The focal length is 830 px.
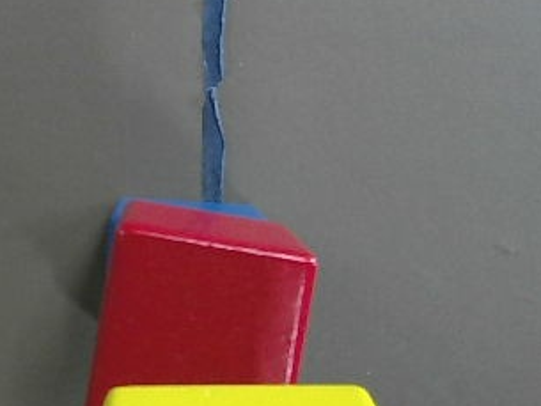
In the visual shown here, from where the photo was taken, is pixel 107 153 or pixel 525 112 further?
pixel 525 112

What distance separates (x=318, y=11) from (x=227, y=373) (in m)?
0.13

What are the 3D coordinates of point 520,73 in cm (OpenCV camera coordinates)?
(9.2, -4.8, 31.3)

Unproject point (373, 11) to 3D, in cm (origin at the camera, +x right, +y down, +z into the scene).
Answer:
(3.8, -7.0, 30.2)

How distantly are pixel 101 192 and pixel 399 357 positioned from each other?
0.13m

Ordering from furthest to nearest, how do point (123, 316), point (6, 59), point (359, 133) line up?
point (359, 133), point (6, 59), point (123, 316)

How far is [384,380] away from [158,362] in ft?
0.34

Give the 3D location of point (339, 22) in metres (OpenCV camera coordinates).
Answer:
(0.025, -0.066, 0.300)

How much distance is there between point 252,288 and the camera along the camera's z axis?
24.7 centimetres

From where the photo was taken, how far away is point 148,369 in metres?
0.25

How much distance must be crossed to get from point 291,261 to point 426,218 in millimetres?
85

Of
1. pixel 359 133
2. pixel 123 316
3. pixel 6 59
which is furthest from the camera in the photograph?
pixel 359 133

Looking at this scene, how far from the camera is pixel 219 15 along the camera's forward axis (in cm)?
29.3

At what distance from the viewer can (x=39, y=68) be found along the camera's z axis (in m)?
0.29

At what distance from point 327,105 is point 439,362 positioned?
10.4cm

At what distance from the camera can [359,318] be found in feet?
1.03

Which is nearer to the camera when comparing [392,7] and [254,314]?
[254,314]

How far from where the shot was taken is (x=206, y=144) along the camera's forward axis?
298 mm

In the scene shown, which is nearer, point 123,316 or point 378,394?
point 123,316

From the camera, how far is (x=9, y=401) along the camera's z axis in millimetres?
299

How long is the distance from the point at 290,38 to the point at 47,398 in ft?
0.52

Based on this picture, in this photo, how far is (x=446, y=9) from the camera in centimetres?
30.5

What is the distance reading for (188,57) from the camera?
0.29 meters
